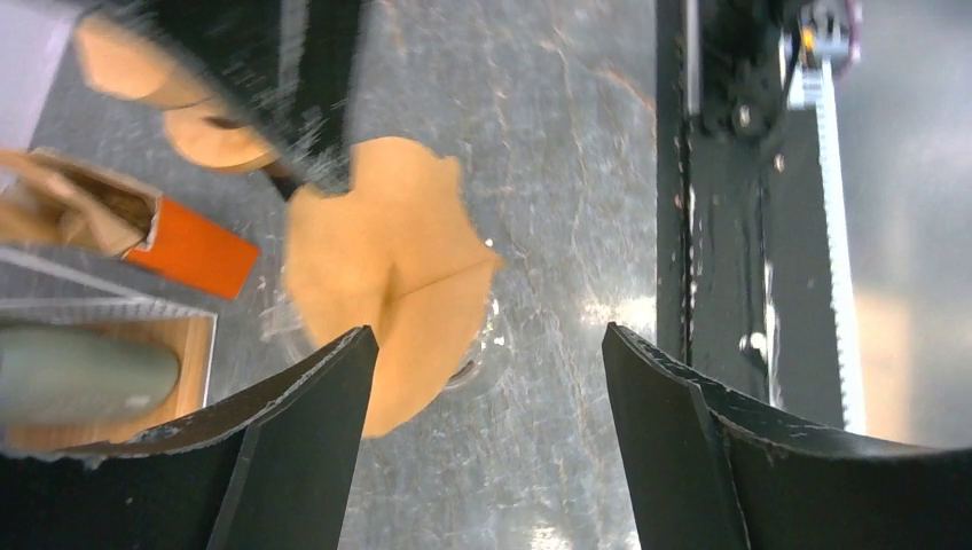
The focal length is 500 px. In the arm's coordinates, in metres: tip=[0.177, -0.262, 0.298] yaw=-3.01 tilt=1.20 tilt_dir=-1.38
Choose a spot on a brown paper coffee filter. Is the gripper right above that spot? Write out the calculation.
Brown paper coffee filter: at (393, 266)
Spot straight below the gripper: (543, 402)
Offset right in the image: about -0.061 m
Offset up in the image: about 0.055 m
Image right, in the arm's axes = (cos(yaw), sin(yaw)) = (cos(-3.01), sin(-3.01)) = (-0.991, -0.131)
Image up, in the arm's axes = (-sin(yaw), cos(yaw)) = (0.131, -0.991)
Move = offset right * image right + offset up * image up = -0.061 * (-0.991, -0.131) + 0.055 * (0.131, -0.991) = (0.068, -0.047) m
New position = tip + move = (0.177, -0.262) + (0.068, -0.047) = (0.245, -0.309) m
Distance to move = sqrt(0.068^2 + (-0.047)^2) = 0.083 m
Lined up (within 0.02 m)? 0.083 >= 0.02, so no
